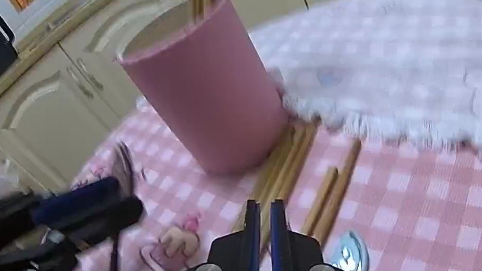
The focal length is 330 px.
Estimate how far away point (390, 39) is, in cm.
26.4
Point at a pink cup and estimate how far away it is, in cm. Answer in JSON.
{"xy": [202, 75], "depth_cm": 17.9}
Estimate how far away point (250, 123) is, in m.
0.21
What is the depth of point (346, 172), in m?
0.19
